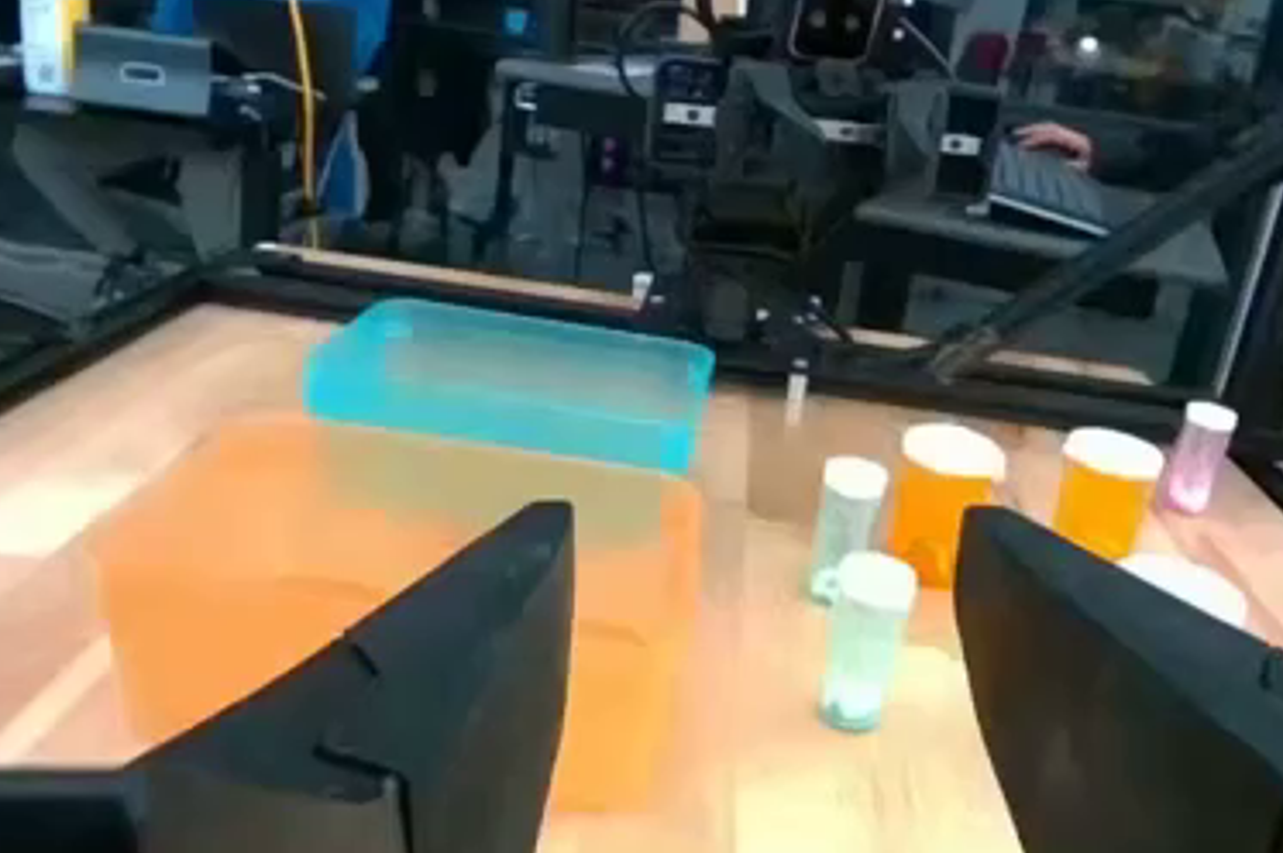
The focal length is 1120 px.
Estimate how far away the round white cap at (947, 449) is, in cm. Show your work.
Real span: about 4.7 cm
Edges: (902, 446), (1005, 454)
Span in pixels = sqrt((1005 - 902)^2 + (454 - 446)^2) = 103 px
Distance = focal length * real span / span in pixels = 1120 * 4.7 / 103 = 51.1 cm
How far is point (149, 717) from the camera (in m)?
0.352
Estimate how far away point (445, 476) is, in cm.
44.4
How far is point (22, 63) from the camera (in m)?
1.888
